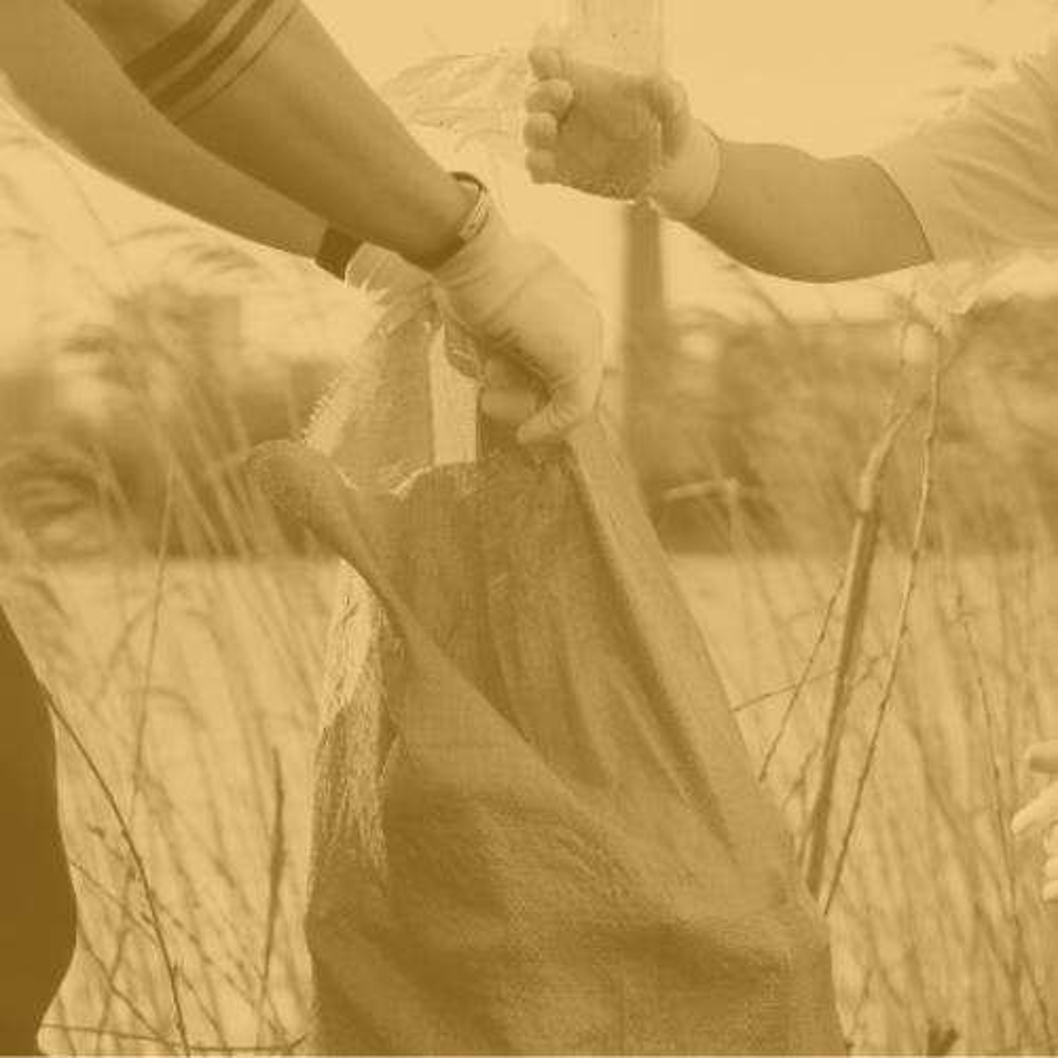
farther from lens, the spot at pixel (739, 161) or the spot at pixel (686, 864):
spot at pixel (739, 161)
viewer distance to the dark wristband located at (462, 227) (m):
1.93
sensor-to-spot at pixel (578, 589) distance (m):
2.06
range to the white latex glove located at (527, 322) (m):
1.97
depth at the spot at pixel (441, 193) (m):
1.90
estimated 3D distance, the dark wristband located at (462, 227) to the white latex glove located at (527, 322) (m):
0.09
